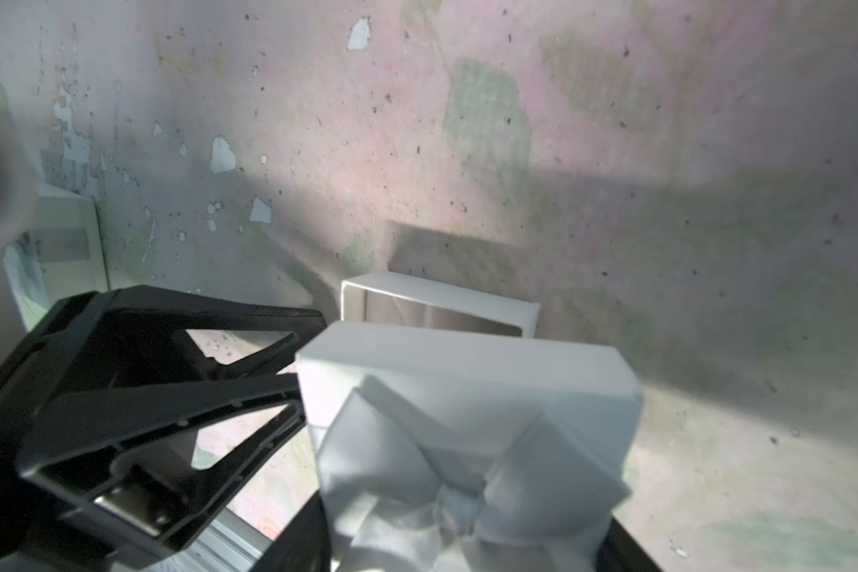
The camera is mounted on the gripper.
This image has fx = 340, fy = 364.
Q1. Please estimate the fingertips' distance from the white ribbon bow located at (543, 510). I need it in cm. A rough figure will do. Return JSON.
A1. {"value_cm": 4}

